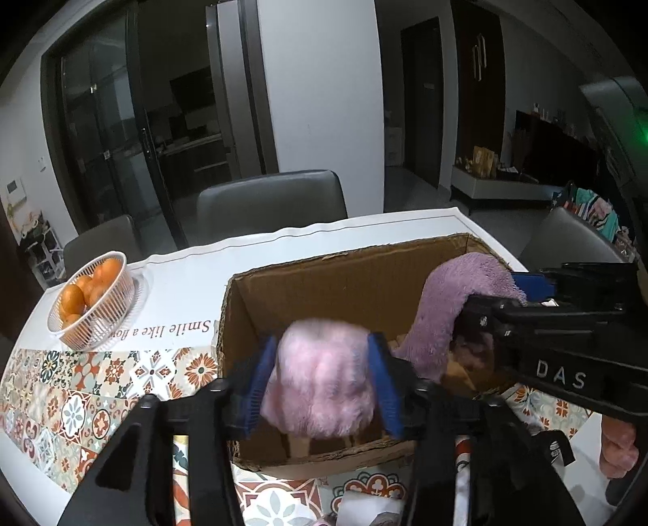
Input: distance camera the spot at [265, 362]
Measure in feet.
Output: 0.3 feet
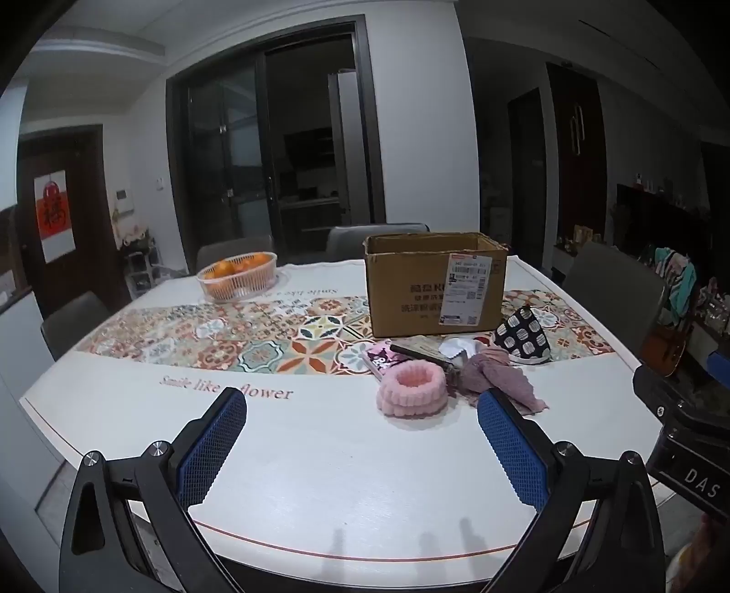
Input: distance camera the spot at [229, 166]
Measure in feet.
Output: 5.4 feet
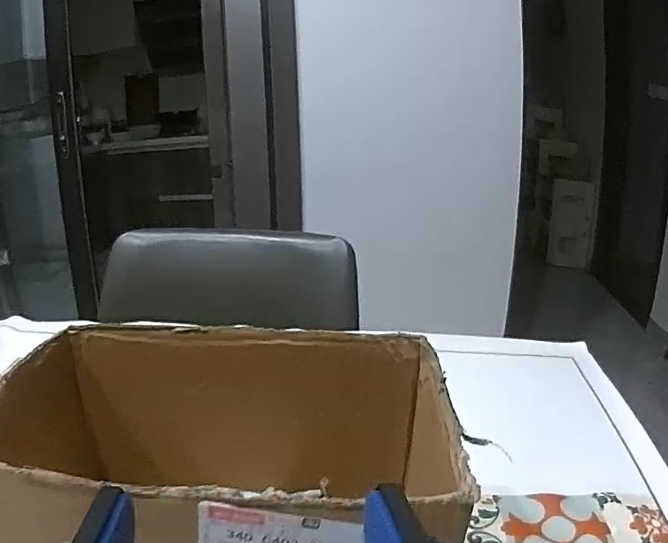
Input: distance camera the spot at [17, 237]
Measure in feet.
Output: 5.5 feet
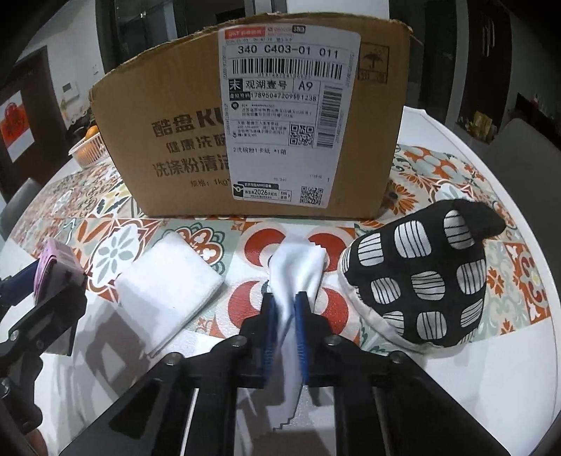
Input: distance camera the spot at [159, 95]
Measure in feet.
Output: 0.3 feet
